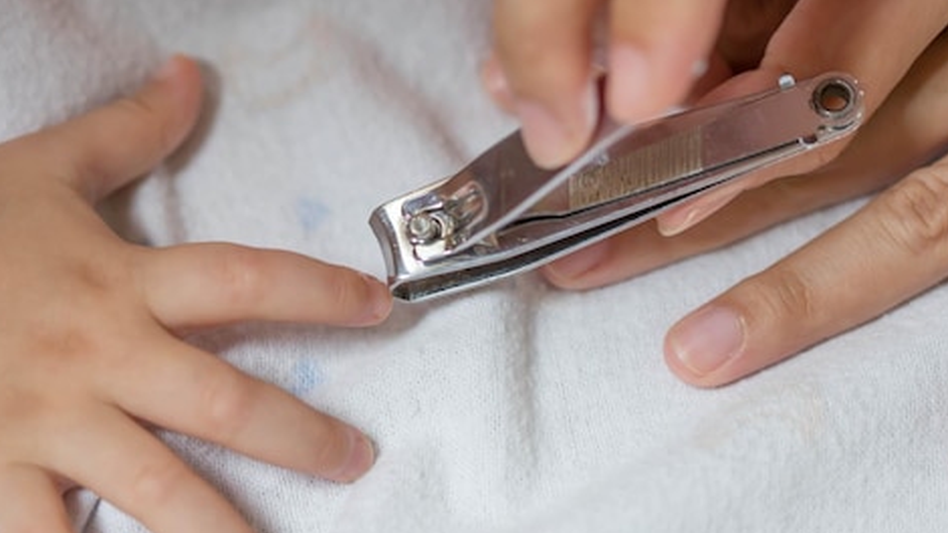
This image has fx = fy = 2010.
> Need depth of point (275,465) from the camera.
Approx. 244 mm
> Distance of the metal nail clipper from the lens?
Approx. 239 mm
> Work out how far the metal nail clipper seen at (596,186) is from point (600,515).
Approx. 39 mm
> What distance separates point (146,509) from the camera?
Approx. 238 mm
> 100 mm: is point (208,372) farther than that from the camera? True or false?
True
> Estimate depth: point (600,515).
Approx. 236 mm
